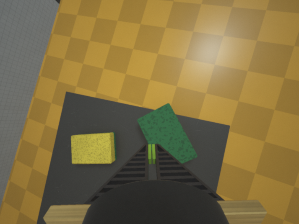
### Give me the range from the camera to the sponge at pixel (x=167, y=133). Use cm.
21.7 centimeters or so.

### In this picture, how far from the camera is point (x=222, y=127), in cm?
Roughly 22.4 centimeters.

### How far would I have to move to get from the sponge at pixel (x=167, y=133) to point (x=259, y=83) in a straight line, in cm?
I'd say 17.6 centimeters.

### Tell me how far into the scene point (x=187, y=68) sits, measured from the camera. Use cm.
Point (x=187, y=68) sits about 24.3 centimeters away.

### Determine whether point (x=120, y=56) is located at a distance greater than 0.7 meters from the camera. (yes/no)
No

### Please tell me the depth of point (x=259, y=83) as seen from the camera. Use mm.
Maybe 217 millimeters.

